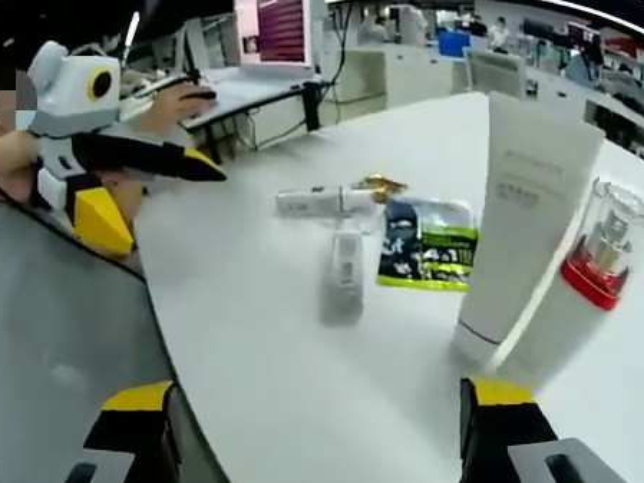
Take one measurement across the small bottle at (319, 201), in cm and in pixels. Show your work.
Physical size ≈ 12.1 cm
Endpoints: (277, 203), (373, 199)
Size in the image = √((373 - 277)² + (203 - 199)²) = 96 px
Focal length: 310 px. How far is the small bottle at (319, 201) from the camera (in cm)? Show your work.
Depth = focal length · physical size / size in the image = 310 · 12.1 / 96 = 39.1 cm
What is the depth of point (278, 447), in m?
0.181
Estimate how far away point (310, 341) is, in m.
0.248
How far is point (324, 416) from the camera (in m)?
0.197
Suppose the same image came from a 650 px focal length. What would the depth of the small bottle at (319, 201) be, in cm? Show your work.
Depth = focal length · physical size / size in the image = 650 · 12.1 / 96 = 81.9 cm
